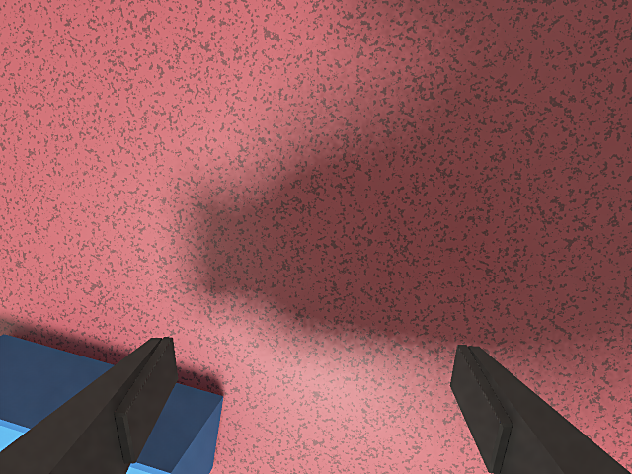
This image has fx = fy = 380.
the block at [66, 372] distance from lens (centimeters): 13.4
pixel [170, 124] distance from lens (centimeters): 12.3
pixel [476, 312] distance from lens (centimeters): 11.7
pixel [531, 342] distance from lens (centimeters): 11.6
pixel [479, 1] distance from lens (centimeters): 10.2
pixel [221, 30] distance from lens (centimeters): 11.5
